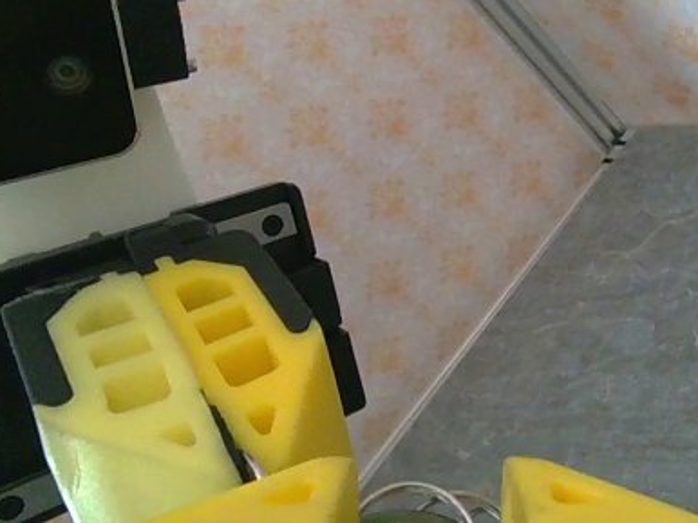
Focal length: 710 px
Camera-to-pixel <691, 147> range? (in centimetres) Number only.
69.2
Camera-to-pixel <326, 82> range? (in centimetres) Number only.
78.8
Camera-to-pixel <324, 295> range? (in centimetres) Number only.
20.1
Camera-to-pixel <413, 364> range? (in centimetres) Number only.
86.9
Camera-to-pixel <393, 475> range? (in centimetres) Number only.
74.5
